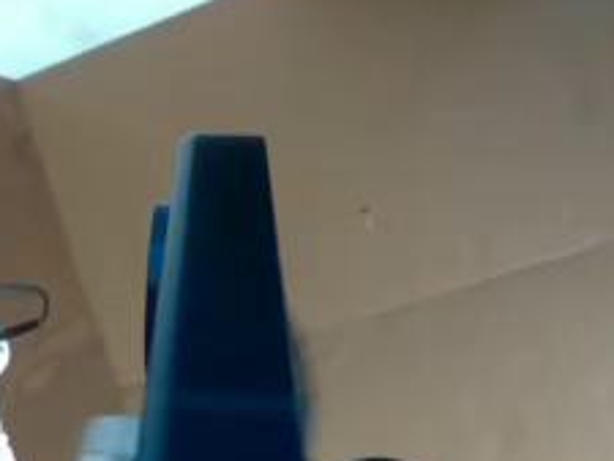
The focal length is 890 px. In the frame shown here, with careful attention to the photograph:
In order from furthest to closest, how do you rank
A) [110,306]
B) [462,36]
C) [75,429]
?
[110,306]
[462,36]
[75,429]

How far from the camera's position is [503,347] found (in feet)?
3.448

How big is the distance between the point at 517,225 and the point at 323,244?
21.9 centimetres

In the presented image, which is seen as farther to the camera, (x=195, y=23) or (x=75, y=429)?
(x=195, y=23)

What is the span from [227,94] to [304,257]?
0.700 ft

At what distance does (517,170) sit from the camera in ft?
3.393

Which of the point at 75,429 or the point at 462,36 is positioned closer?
the point at 75,429

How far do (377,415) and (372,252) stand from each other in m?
0.197

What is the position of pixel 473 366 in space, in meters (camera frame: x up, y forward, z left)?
(-0.160, 1.055, -0.190)

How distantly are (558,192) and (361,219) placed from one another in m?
0.218

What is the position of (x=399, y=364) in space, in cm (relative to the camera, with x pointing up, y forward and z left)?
(-15.9, 106.4, -10.6)

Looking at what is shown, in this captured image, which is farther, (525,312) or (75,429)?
(525,312)

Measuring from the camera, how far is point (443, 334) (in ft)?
3.464

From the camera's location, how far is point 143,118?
1072 millimetres

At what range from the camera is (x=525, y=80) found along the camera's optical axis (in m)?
1.026

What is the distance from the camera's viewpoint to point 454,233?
3.431 feet

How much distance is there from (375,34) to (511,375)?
1.380 feet

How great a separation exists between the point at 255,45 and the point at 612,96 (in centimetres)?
39.8

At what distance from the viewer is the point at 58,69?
1080 millimetres

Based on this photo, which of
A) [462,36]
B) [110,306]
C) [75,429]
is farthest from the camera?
[110,306]

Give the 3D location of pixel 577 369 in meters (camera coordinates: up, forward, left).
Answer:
(-0.160, 1.045, -0.303)

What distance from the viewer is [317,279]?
3.494 feet

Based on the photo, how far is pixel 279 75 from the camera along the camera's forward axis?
105.0cm
